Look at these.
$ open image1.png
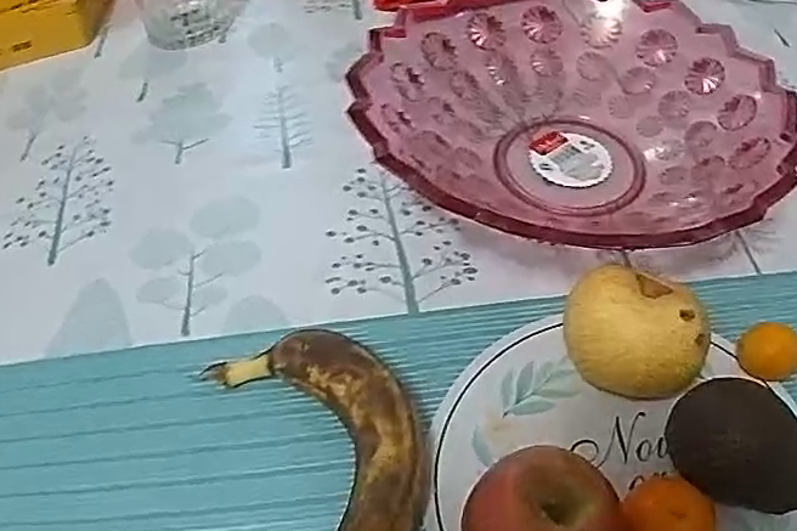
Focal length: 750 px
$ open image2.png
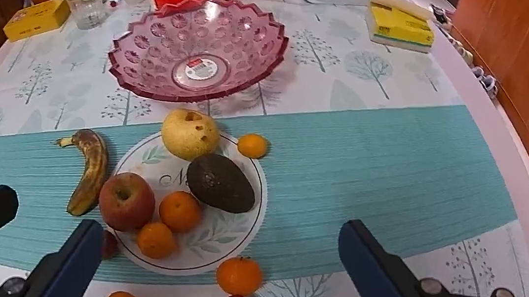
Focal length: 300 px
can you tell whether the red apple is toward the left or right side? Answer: left
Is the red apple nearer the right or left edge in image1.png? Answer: right
